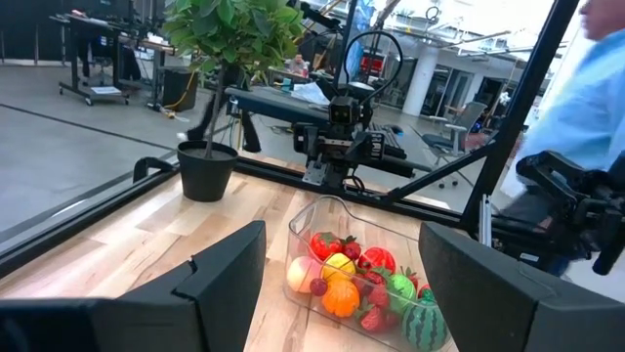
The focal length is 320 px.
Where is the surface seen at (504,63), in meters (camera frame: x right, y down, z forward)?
(2.641, -1.620, 4.375)

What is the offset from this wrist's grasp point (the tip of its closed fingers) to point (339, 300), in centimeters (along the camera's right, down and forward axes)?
(2.0, 13.4, 28.8)

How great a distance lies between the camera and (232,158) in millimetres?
631

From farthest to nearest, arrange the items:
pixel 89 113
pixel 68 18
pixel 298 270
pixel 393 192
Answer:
pixel 68 18 > pixel 89 113 > pixel 393 192 > pixel 298 270

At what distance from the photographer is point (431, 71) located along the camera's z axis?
15.092 ft

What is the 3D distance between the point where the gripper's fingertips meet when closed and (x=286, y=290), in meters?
0.366

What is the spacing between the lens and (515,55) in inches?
169.54

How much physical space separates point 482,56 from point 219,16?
4.901 m

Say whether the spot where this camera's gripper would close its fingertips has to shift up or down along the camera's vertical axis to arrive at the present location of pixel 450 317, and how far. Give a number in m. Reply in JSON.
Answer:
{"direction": "down", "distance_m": 0.019}

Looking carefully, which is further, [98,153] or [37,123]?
[37,123]

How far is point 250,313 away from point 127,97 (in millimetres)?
4729

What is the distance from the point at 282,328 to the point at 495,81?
16.723ft

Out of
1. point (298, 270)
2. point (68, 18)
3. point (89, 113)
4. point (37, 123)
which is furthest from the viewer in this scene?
point (68, 18)

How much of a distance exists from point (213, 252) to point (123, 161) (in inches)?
115.86

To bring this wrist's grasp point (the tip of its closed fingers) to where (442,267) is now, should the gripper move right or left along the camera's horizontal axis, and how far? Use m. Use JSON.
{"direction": "right", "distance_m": 0.027}

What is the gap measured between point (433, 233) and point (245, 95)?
1.169m

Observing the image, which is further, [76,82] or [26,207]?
[76,82]

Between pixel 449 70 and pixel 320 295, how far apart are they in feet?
16.130

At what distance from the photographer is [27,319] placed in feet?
0.114

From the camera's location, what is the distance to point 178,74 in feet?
12.980

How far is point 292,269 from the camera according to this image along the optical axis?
44.6 cm

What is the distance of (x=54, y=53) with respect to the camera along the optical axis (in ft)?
13.697

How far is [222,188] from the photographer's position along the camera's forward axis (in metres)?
0.629

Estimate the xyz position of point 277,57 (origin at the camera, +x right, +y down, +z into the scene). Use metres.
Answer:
(-0.068, -0.222, 0.576)

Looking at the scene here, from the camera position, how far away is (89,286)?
386 millimetres

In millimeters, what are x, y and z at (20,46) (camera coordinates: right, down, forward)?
(-3667, -1651, 3907)

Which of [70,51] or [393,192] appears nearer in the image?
[393,192]
